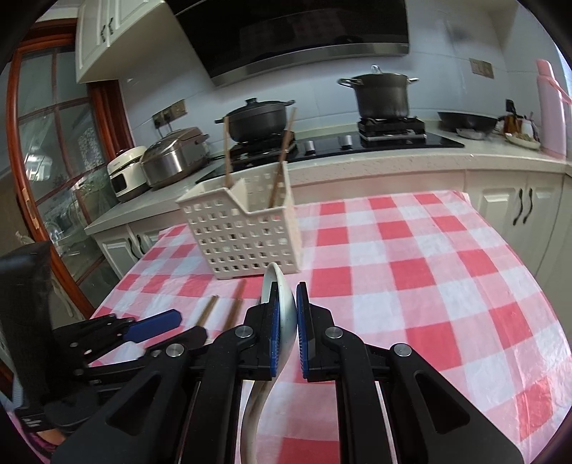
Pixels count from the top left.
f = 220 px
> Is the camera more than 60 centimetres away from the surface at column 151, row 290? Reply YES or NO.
NO
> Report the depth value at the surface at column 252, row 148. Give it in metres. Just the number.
0.705
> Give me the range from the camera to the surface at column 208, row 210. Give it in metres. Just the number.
0.279
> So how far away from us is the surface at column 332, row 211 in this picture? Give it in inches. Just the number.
18.5
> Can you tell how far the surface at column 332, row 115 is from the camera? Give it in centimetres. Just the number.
91.2
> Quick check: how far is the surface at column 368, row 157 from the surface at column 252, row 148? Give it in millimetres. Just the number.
412
